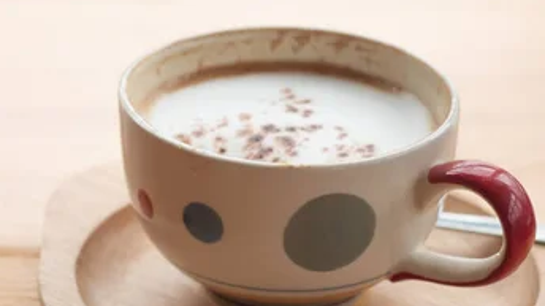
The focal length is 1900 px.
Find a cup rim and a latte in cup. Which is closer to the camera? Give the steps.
Cup rim: at (282, 165), depth ≈ 54.7 cm
Latte in cup: at (290, 114), depth ≈ 60.9 cm
Comparison: 54.7 < 60.9
Closer: cup rim
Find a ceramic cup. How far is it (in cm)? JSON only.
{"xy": [309, 200], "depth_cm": 55.2}
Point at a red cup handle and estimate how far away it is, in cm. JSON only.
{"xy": [506, 213], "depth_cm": 55.0}
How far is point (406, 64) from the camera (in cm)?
61.4
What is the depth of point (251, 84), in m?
0.630
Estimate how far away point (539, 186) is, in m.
0.704
